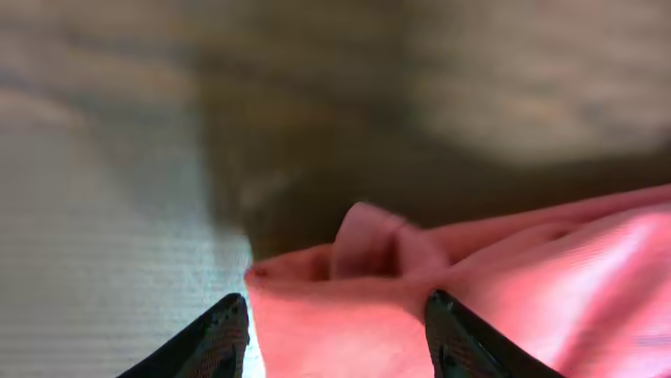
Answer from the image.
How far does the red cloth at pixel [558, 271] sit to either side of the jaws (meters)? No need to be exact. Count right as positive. 0.08
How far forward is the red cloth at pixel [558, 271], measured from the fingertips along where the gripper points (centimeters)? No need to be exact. 2
